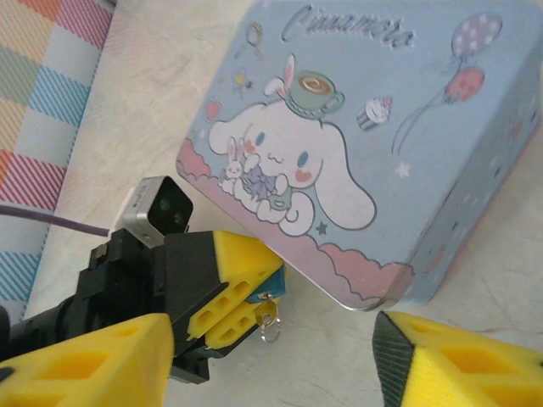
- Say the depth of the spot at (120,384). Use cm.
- Approximately 6.4 centimeters.
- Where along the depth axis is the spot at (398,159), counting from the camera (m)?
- Approximately 0.129 meters.
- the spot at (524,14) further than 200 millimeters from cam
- No.
